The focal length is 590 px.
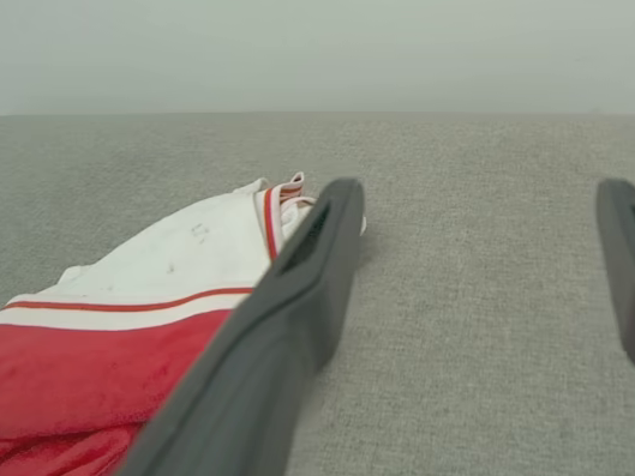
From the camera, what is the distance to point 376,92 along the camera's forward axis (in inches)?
27.24

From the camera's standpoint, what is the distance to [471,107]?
65.6cm

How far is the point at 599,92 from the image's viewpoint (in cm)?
58.6

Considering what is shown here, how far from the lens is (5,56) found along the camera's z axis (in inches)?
34.37

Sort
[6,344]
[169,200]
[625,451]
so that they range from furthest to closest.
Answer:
1. [169,200]
2. [6,344]
3. [625,451]

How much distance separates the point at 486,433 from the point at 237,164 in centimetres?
29.4

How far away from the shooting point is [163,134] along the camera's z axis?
55.7 cm

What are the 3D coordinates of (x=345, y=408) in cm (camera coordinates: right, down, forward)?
(1.4, 7.7, 28.2)

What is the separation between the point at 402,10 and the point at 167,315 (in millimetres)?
450

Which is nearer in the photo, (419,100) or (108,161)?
(108,161)

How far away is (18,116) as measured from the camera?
2.221 ft

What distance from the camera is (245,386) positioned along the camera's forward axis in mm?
75

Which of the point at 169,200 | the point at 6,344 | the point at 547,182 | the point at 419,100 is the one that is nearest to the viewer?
the point at 6,344

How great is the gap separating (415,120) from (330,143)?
7.6 centimetres

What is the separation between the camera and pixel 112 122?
0.610m

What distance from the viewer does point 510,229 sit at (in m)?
0.341

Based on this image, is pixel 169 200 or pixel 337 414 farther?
pixel 169 200

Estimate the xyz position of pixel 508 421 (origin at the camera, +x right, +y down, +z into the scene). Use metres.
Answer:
(0.082, 0.081, 0.254)

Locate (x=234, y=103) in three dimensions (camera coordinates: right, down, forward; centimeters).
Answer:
(-10.2, -17.2, 77.3)

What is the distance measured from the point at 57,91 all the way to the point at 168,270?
0.662 meters

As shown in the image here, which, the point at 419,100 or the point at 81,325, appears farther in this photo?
the point at 419,100

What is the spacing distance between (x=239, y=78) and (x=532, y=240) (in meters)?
0.516

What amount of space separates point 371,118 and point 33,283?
0.268 metres
